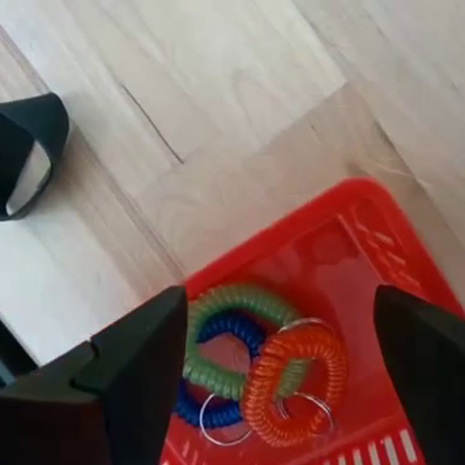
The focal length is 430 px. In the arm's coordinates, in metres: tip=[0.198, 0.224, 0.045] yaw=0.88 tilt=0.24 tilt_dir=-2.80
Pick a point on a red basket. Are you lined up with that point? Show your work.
Red basket: at (340, 248)
Spot straight below the gripper: (304, 248)
Gap right in the picture ≈ 0.014 m
Gap up in the picture ≈ 0.001 m
Picture right, in the arm's axes = (cos(yaw), sin(yaw)) = (cos(0.88), sin(0.88)) = (0.637, 0.771)
Picture up, in the arm's axes = (-sin(yaw), cos(yaw)) = (-0.771, 0.637)
Move = gap right * picture right + gap up * picture up = 0.014 * (0.637, 0.771) + 0.001 * (-0.771, 0.637) = (0.008, 0.011) m
Target = tip + move = (0.198, 0.224) + (0.008, 0.011) = (0.206, 0.235) m
Length of the move = sqrt(0.008^2 + 0.011^2) = 0.014 m
Lined up (within 0.02 m)? 0.014 < 0.02, so yes
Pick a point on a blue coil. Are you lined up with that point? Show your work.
Blue coil: at (231, 321)
Spot straight below the gripper: (304, 248)
Gap right in the picture ≈ -0.026 m
Gap up in the picture ≈ -0.028 m
Picture right, in the arm's axes = (cos(yaw), sin(yaw)) = (cos(0.88), sin(0.88)) = (0.637, 0.771)
Picture up, in the arm's axes = (-sin(yaw), cos(yaw)) = (-0.771, 0.637)
Move = gap right * picture right + gap up * picture up = -0.026 * (0.637, 0.771) + (-0.028) * (-0.771, 0.637) = (0.005, -0.038) m
Target = tip + move = (0.198, 0.224) + (0.005, -0.038) = (0.203, 0.186) m
Length of the move = sqrt(0.005^2 + (-0.038)^2) = 0.038 m
Lined up (within 0.02 m)? 0.038 >= 0.02, so no
